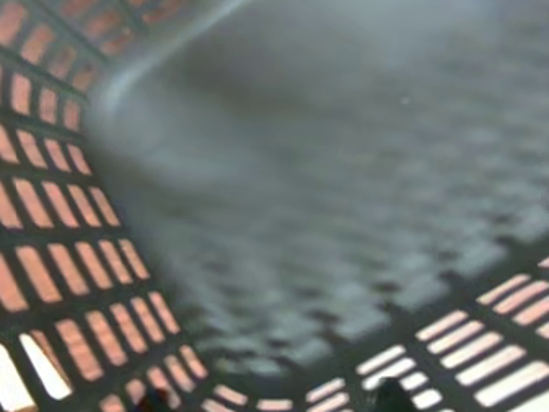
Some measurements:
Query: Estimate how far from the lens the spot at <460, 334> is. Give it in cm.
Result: 26.0
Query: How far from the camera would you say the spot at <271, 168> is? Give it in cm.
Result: 32.0
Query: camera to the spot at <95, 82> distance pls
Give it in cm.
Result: 31.9
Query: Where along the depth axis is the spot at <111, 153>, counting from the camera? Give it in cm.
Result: 32.4
